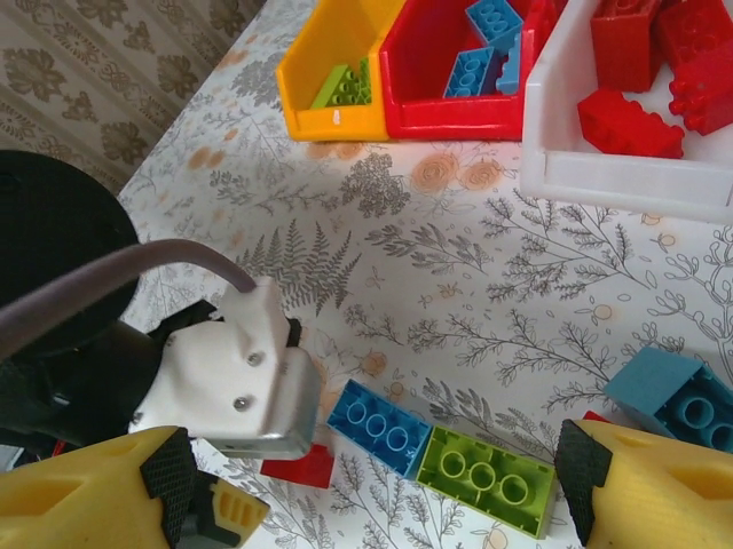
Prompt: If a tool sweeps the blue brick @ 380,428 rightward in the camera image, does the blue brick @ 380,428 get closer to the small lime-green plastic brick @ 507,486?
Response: Yes

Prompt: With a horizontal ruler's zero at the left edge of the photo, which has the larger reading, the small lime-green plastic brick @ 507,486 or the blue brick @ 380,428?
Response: The small lime-green plastic brick

